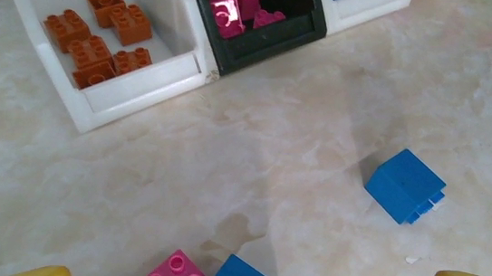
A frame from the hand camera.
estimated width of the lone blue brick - 5 centimeters
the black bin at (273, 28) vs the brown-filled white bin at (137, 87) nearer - The brown-filled white bin
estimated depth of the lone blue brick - 25 centimeters
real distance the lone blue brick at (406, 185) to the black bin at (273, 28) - 18 centimeters
